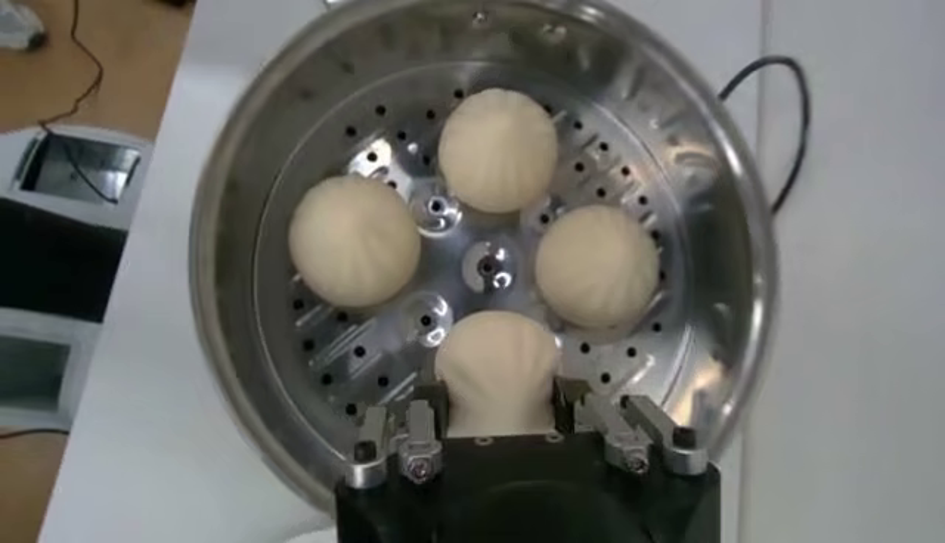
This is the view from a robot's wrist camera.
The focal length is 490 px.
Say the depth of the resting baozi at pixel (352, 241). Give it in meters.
About 0.262m
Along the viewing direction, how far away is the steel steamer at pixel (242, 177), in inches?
About 10.0in
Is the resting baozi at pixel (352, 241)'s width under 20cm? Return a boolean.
True
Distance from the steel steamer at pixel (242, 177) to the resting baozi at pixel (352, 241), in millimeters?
About 65mm
